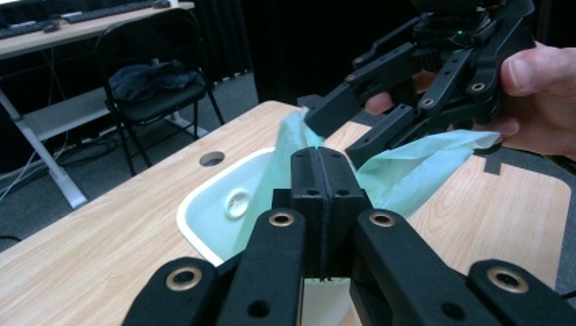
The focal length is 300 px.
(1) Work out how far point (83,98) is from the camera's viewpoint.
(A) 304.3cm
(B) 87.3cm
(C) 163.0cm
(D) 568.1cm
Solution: C
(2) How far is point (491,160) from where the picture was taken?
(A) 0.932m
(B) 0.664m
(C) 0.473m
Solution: C
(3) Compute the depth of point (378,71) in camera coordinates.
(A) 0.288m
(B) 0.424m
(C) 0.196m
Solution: C
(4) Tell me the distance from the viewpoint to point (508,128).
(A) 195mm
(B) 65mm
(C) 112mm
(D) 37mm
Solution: A
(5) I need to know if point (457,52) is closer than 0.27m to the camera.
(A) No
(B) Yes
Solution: B
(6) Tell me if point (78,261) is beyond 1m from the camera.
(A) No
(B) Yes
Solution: A
